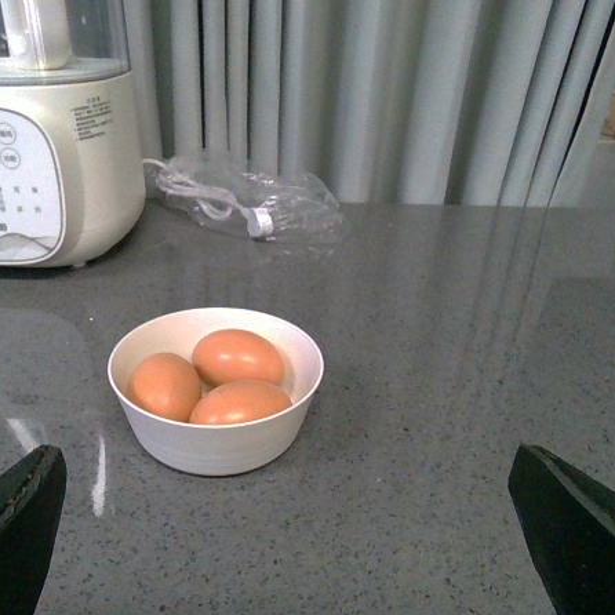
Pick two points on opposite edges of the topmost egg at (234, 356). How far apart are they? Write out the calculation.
Real size ~ 5.4 cm
Opposite edges: (192, 357), (280, 355)
Size in pixels = sqrt((280 - 192)**2 + (357 - 355)**2) = 88 px
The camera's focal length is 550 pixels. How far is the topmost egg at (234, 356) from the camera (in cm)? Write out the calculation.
Depth = focal length * real size / size in pixels = 550 * 5.4 / 88 = 33.8 cm
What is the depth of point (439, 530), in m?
0.26
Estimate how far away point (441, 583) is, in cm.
23.8
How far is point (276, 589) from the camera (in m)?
0.24
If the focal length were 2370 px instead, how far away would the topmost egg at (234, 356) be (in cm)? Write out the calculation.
Depth = focal length * real size / size in pixels = 2370 * 5.4 / 88 = 145.4 cm
